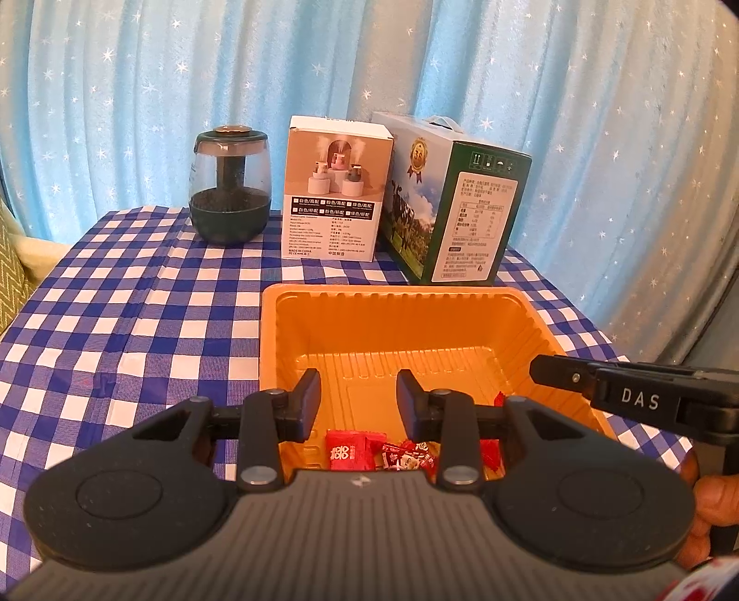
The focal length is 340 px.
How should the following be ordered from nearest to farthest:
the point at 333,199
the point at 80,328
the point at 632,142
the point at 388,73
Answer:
the point at 80,328, the point at 333,199, the point at 388,73, the point at 632,142

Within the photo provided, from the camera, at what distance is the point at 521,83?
0.55 m

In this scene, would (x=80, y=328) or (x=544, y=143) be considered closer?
(x=80, y=328)

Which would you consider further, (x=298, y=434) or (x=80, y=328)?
(x=80, y=328)

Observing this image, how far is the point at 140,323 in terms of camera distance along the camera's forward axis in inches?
12.57

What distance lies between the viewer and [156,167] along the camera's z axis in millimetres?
714

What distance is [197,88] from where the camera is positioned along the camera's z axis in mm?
598

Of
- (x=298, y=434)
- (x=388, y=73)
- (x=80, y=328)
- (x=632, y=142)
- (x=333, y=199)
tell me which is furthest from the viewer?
(x=632, y=142)

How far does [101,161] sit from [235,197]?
582 mm

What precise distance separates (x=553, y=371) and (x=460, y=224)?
0.865ft

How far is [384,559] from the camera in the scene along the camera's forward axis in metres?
0.04

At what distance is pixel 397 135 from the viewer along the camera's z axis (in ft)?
1.53

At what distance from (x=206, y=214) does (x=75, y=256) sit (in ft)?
0.76

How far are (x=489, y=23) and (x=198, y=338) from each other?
739 millimetres

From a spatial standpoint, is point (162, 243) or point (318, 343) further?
point (162, 243)

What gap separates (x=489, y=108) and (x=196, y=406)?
71.8cm

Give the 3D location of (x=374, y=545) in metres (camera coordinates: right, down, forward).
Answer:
(0.002, 0.039, 0.043)

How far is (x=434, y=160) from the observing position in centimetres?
38.3

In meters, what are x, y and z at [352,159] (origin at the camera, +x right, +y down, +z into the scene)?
(-0.010, -0.170, 0.416)

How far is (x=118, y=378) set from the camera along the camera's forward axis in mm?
258

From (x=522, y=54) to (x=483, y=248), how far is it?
17.63 inches

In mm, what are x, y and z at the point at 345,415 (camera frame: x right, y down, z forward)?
(-13, 105, 282)

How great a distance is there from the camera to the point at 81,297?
32.9 centimetres
